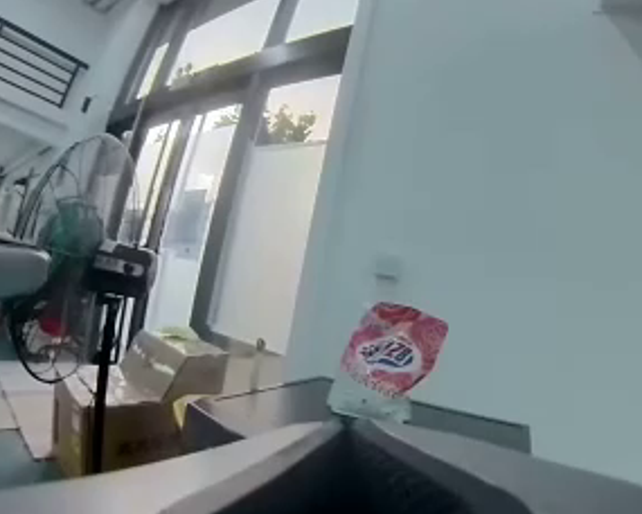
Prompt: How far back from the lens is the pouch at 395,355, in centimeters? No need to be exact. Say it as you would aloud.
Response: Seventy-four centimetres

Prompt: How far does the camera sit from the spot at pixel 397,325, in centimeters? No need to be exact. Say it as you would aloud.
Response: Seventy-eight centimetres

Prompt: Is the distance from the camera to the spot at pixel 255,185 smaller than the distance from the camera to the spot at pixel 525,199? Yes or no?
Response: No

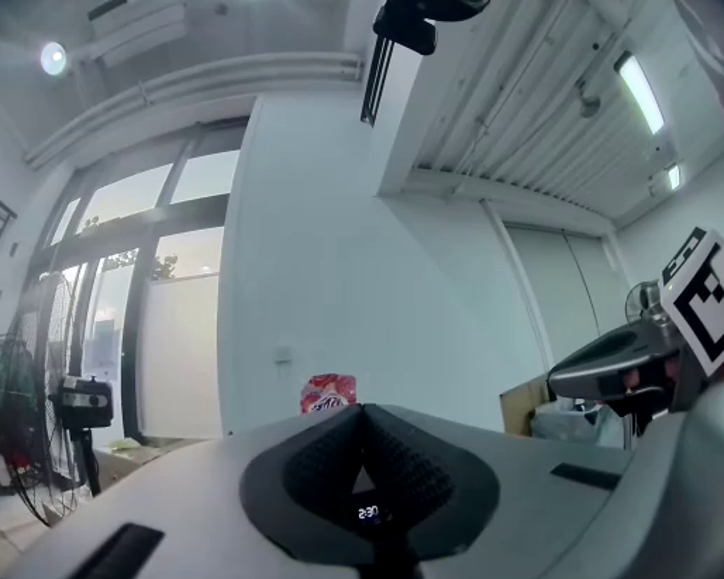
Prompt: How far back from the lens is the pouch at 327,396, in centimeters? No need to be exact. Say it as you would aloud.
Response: Seventy-two centimetres

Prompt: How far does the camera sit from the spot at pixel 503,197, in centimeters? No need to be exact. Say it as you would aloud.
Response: Two hundred nine centimetres

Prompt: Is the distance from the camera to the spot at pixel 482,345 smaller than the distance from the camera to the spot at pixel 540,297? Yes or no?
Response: Yes

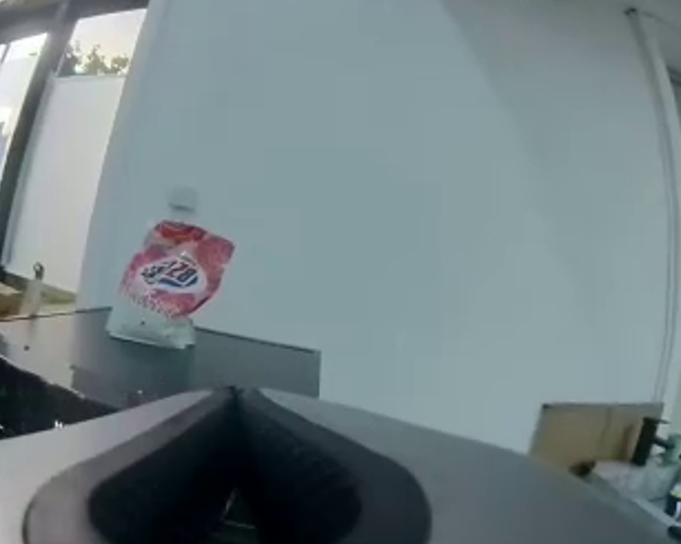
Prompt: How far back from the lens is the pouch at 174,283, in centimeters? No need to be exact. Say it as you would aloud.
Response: Sixty-one centimetres

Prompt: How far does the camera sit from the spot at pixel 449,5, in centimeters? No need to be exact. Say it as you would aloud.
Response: One hundred nineteen centimetres

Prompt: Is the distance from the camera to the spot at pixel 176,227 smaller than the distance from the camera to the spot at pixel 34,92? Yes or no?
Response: Yes

